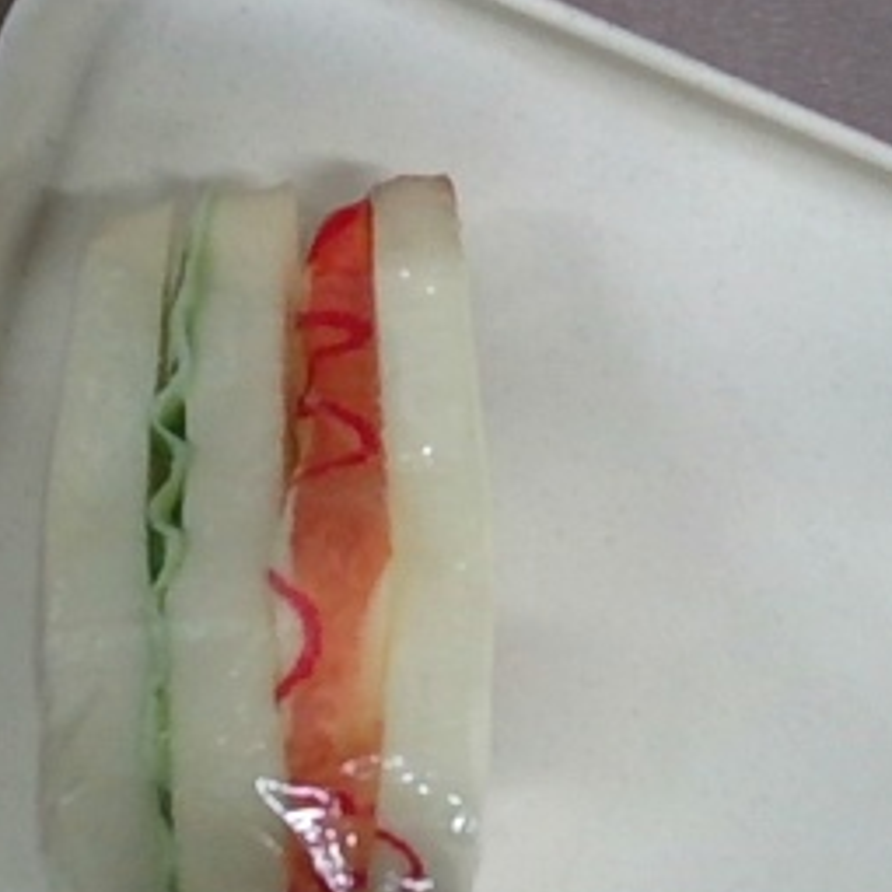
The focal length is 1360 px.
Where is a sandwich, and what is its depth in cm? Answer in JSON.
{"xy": [264, 599], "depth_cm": 13.5}
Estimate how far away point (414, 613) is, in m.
0.136
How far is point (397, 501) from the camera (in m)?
0.142
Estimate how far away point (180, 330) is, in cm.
15.7
